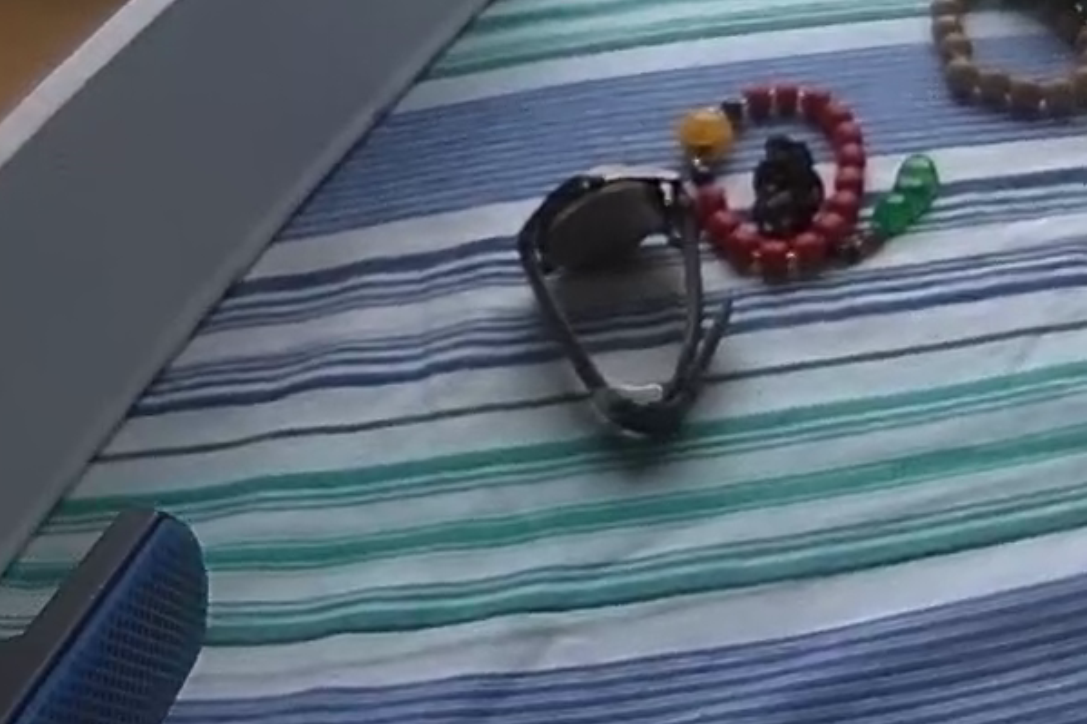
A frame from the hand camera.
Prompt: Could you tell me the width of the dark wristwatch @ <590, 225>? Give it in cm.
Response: About 4.6 cm.

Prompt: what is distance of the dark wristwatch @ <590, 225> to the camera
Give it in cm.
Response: I'd estimate 31.6 cm.

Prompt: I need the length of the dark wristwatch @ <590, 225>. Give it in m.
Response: Somewhere around 0.073 m.

